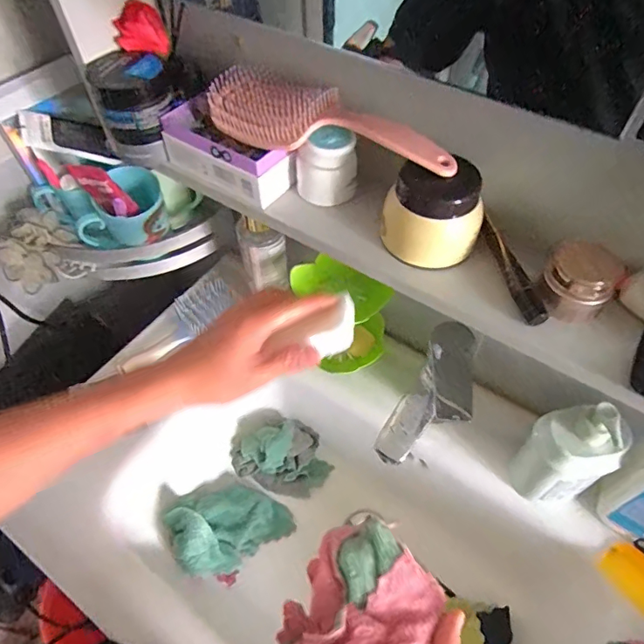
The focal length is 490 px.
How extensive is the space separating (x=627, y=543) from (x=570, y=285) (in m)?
0.327

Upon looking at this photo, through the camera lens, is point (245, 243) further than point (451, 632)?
Yes

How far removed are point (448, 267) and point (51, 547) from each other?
0.495m

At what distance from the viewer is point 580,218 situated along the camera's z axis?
388 mm

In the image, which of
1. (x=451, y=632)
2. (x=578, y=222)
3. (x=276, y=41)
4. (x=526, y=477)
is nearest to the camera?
(x=451, y=632)

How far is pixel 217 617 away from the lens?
0.552 m

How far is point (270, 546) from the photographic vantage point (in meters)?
0.640

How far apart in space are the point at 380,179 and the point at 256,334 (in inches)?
7.35

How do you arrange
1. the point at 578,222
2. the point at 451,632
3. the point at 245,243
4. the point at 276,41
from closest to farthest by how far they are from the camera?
the point at 451,632
the point at 578,222
the point at 276,41
the point at 245,243

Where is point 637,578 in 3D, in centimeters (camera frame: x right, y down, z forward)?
(32.0, 26.1, 49.6)

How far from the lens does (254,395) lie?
705mm

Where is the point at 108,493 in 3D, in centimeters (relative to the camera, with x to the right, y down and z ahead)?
(-24.5, 19.7, 56.1)

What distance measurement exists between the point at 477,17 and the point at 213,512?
69.1cm

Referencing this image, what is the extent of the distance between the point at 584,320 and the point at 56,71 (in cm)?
62.2

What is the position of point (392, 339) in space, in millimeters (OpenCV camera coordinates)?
(97, 25, 673)

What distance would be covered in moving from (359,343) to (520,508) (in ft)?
0.870

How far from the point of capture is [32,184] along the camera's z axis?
2.087ft

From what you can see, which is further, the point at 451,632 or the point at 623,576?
the point at 623,576

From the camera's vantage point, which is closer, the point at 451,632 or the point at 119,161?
the point at 451,632

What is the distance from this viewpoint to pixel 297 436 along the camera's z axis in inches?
26.66

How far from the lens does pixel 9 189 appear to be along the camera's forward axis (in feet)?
2.056

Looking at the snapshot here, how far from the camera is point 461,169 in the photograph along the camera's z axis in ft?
1.256

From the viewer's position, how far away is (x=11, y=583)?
627mm
